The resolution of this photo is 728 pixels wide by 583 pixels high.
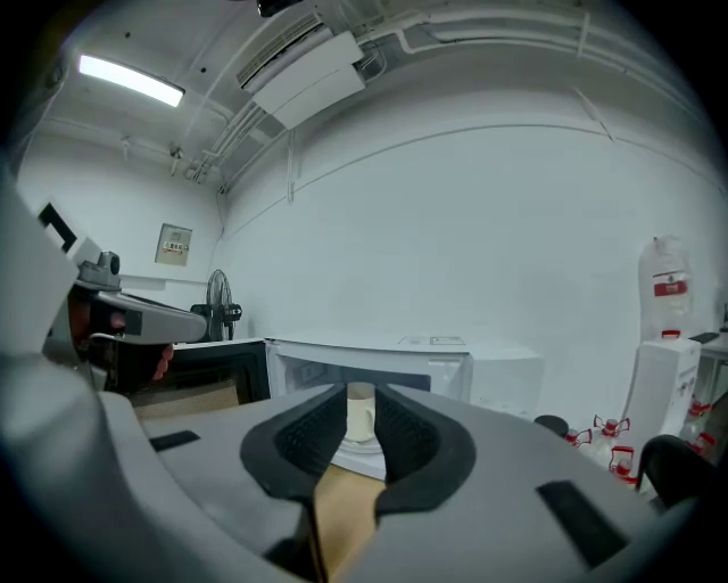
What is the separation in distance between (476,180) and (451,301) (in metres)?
0.646

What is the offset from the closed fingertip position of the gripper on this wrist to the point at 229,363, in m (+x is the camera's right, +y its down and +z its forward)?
(-0.219, 0.060, 0.129)

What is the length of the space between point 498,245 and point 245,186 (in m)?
2.795

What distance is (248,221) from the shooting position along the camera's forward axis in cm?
163.9

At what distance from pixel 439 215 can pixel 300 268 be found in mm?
951

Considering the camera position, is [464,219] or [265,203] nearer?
[464,219]

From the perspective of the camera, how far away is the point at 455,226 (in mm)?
744

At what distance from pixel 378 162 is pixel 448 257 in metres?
0.791

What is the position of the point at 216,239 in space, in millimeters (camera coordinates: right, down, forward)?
(-2074, -800, 1931)

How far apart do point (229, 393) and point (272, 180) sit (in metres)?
2.026

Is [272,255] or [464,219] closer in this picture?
[464,219]

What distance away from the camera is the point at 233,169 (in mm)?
1690

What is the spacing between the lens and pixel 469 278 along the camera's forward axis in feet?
2.325

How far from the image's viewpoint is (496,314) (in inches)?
25.40

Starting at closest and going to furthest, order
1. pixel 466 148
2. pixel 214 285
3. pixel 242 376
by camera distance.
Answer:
pixel 242 376
pixel 466 148
pixel 214 285

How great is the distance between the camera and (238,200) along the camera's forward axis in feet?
6.087

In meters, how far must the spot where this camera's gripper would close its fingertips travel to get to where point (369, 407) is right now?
0.208

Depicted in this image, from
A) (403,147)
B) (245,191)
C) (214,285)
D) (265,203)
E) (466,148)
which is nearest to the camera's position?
(466,148)

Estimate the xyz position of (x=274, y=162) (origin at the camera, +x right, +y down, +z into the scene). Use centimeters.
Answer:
(-102.0, -153.5, 154.9)

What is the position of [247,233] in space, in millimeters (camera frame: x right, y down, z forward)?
(-1279, -686, 1625)

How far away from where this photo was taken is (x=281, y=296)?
1269 mm

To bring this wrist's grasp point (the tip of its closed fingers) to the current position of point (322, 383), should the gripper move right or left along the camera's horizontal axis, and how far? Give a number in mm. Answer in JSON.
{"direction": "left", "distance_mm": 114}

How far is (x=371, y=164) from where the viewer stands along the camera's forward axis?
98.5 cm

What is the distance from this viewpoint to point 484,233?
683mm

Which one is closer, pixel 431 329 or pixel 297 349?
pixel 297 349

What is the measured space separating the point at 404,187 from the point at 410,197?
0.083 meters

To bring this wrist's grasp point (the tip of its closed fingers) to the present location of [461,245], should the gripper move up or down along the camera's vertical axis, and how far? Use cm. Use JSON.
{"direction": "up", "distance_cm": 29.3}
